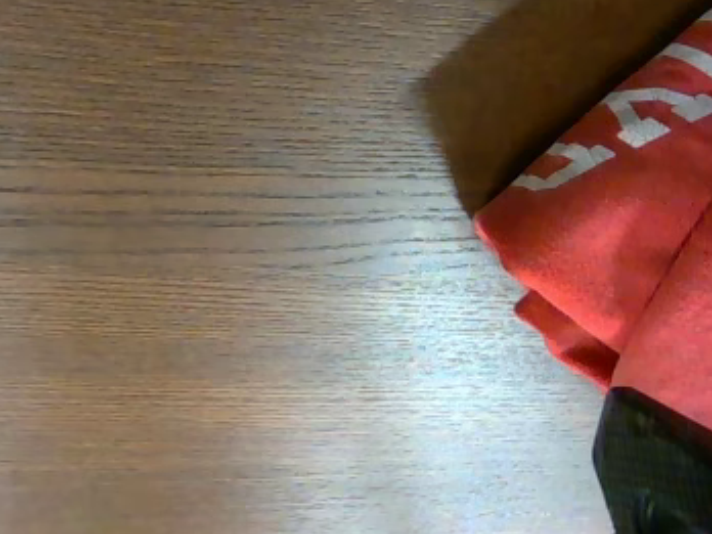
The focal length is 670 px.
Right now, the T-shirt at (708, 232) is 12 centimetres from the gripper tips.
